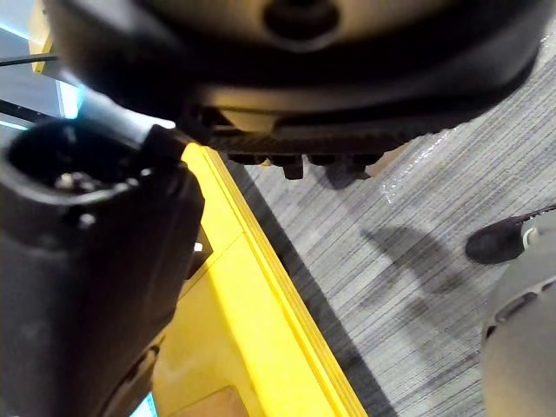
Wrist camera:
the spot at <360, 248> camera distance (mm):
686
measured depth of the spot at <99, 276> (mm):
46
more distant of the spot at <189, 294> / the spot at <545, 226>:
spot at <189, 294>
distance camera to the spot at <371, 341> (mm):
638
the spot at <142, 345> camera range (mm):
66
